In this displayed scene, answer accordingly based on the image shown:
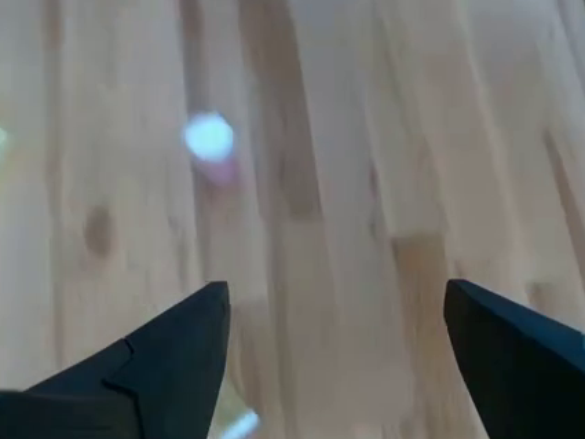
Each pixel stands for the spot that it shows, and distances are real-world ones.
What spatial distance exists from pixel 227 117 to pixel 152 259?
116 mm

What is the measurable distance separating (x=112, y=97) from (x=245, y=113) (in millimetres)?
98

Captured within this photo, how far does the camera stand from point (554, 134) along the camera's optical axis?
1.118 feet

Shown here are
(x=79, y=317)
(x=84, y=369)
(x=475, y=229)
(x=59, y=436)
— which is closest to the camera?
(x=59, y=436)

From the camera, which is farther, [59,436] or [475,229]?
[475,229]

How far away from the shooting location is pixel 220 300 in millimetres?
95

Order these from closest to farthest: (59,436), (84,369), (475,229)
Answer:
(59,436), (84,369), (475,229)

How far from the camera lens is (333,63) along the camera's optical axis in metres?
0.345

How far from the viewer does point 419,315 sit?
30.1 centimetres

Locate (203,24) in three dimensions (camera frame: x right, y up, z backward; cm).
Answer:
(-6.9, 15.2, -34.8)

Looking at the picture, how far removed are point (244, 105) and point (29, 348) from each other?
218 millimetres

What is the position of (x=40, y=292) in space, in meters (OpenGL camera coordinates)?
(-0.164, -0.048, -0.292)

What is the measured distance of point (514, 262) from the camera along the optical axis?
1.030 ft

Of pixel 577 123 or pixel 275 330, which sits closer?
pixel 275 330

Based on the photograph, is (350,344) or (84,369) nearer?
(84,369)

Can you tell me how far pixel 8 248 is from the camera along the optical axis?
298 mm

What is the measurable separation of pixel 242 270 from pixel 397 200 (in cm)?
12.1

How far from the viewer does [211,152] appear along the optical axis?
25.6 centimetres

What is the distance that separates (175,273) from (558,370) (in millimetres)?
263

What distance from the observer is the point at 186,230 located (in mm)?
307

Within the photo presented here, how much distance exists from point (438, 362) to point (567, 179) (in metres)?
0.172

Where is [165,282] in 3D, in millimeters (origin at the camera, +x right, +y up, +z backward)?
(-84, -42, -298)

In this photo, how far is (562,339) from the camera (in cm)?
7.2
